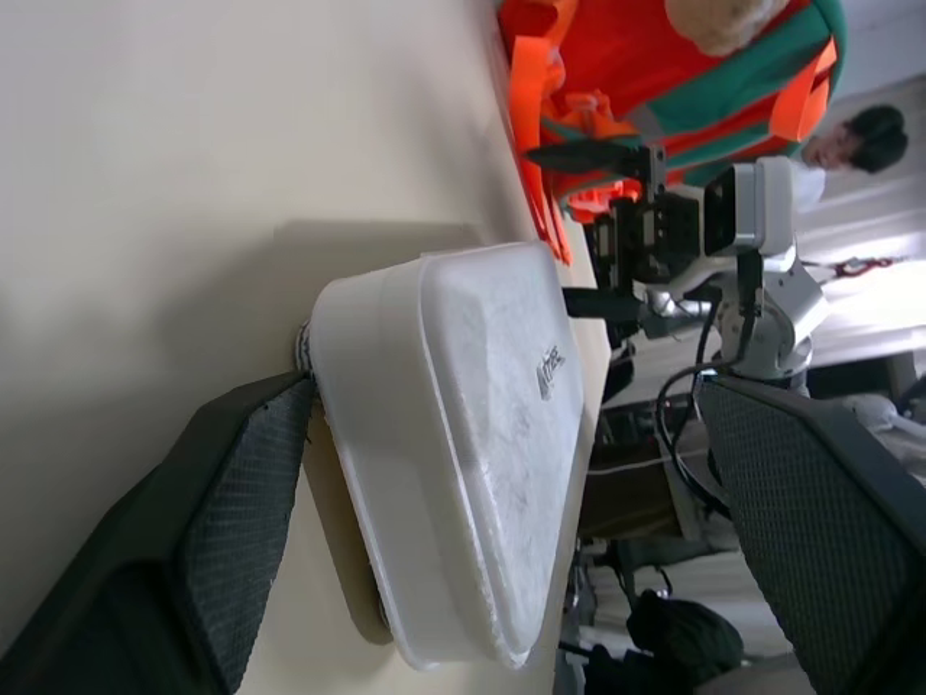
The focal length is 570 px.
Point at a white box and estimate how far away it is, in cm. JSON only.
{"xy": [444, 355], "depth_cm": 9.3}
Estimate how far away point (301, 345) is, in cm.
11.2
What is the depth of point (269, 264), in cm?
11.0
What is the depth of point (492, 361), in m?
0.115
